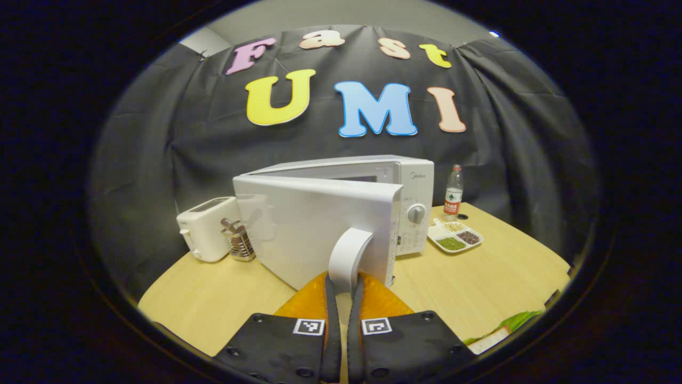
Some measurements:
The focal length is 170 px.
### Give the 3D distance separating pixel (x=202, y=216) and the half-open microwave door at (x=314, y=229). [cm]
They're about 40.5 cm apart.

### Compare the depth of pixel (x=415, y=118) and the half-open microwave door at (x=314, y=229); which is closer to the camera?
Going with the half-open microwave door at (x=314, y=229).

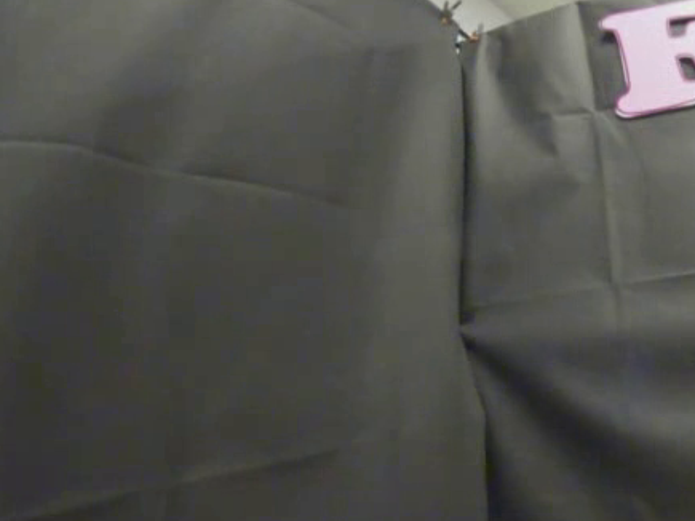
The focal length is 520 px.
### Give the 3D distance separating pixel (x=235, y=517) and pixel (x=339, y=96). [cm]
They're about 72.7 cm apart.

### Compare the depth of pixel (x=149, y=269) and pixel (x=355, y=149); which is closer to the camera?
Going with pixel (x=149, y=269).

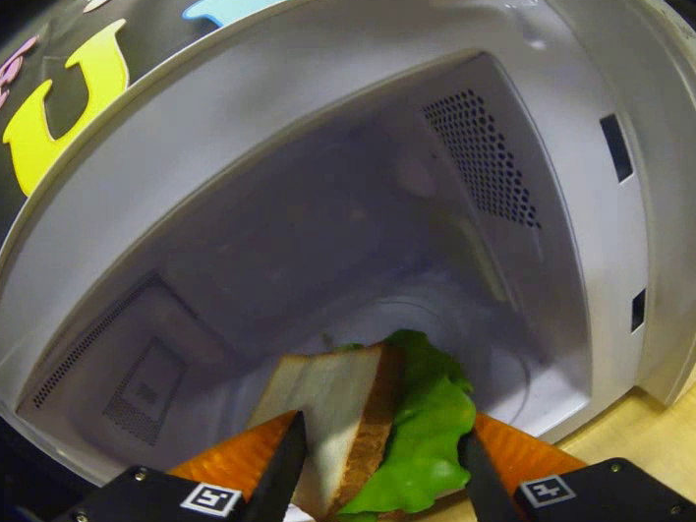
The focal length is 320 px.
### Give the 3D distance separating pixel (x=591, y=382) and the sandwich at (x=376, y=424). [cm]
They're about 10.0 cm apart.

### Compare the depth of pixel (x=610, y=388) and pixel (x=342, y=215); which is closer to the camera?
Going with pixel (x=610, y=388).

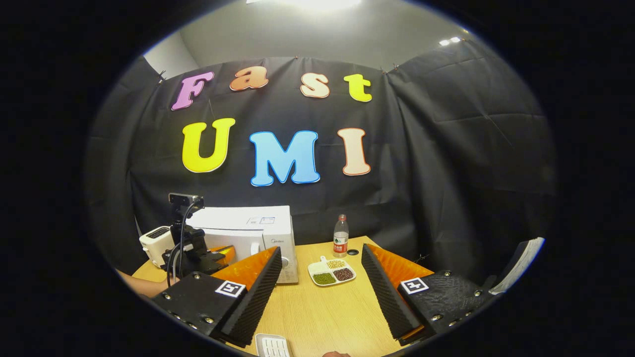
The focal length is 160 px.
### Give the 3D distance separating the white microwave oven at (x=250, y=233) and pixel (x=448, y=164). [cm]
They're about 92.9 cm apart.

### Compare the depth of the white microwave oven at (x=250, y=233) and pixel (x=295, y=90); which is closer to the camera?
Going with the white microwave oven at (x=250, y=233).

